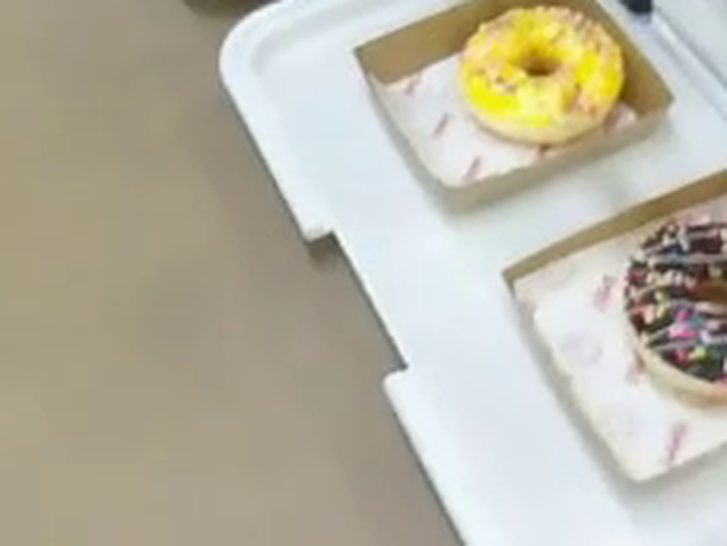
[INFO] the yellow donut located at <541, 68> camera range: 25 in
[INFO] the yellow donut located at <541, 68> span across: 4 in
